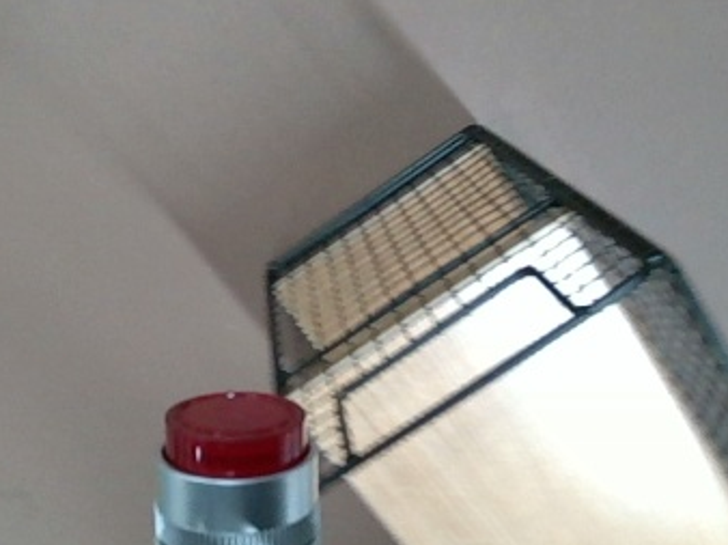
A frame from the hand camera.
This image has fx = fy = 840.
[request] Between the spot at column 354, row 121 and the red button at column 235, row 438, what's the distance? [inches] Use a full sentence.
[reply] Going straight from the spot at column 354, row 121 to the red button at column 235, row 438 covers 15.3 inches.
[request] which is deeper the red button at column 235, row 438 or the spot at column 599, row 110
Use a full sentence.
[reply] Of the pair the red button at column 235, row 438 and the spot at column 599, row 110, the one farther out is the spot at column 599, row 110.
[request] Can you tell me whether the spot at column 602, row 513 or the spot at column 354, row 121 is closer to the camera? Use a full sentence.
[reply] Of the spot at column 602, row 513 and the spot at column 354, row 121, the shallower in depth is the spot at column 602, row 513.
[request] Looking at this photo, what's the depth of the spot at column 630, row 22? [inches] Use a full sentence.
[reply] From the lens, the spot at column 630, row 22 is about 19.8 inches away.
